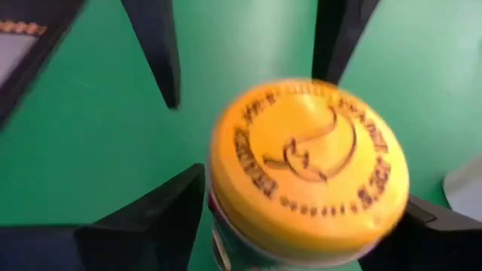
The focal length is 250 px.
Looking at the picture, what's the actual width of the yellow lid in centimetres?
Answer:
5.0
